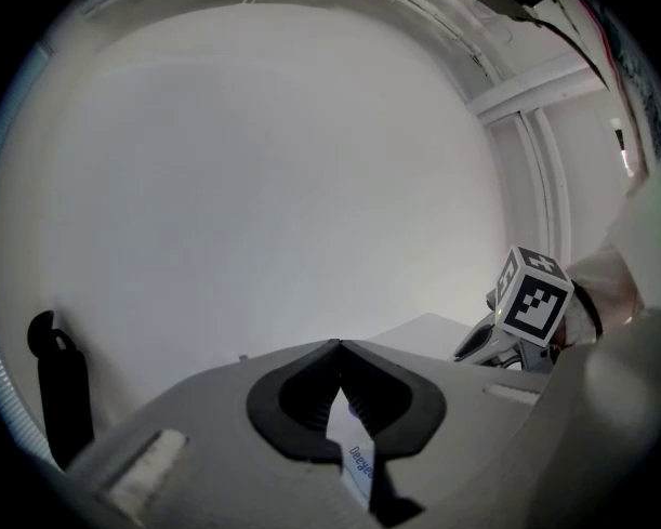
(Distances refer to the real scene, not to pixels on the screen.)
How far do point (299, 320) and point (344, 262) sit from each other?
20.1cm

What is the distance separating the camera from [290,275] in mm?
403

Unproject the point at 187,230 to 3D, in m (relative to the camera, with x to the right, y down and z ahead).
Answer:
(-0.340, -0.079, 0.314)

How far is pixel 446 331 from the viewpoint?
1.415 feet

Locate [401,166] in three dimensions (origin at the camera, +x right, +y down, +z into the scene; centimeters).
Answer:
(25.2, -35.1, 49.8)

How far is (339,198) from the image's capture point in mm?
432

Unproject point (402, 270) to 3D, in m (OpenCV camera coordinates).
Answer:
(0.244, 0.022, 0.519)

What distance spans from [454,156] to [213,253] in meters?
1.075

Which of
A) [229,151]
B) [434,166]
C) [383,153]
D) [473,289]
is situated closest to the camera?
[229,151]

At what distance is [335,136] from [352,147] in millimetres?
59

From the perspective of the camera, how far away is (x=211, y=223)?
334mm

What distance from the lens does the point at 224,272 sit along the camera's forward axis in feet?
1.150

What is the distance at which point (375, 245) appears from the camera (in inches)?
18.83

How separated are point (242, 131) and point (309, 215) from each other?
303 millimetres

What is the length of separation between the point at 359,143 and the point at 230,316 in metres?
0.619

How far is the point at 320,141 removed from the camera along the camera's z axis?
40.4cm

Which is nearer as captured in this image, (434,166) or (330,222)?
(330,222)

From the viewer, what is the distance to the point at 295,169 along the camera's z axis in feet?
1.279

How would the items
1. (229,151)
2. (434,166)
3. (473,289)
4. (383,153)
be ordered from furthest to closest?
(473,289)
(434,166)
(383,153)
(229,151)

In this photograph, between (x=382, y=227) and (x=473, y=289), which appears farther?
(x=473, y=289)

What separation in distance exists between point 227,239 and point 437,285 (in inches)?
28.83

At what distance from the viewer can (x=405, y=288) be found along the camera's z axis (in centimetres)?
52.8

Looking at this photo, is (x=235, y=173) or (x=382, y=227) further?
(x=382, y=227)
